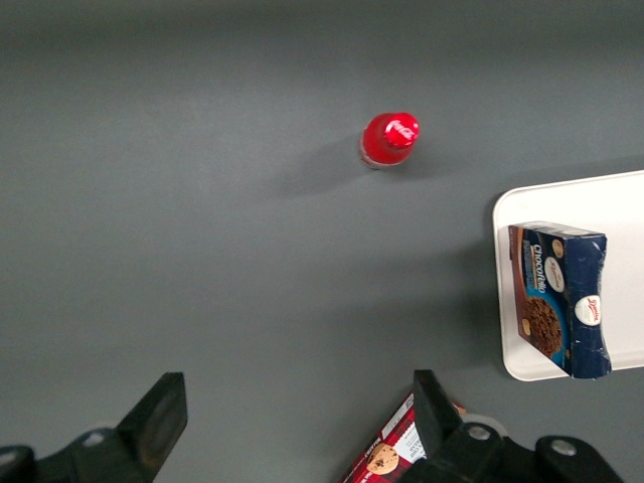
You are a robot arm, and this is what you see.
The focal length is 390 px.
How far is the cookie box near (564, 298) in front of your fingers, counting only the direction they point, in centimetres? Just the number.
21.5
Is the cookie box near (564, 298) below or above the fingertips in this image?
above
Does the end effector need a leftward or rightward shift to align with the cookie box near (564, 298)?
right
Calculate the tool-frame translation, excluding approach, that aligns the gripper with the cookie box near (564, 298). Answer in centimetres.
right: 24.9, down: 3.5
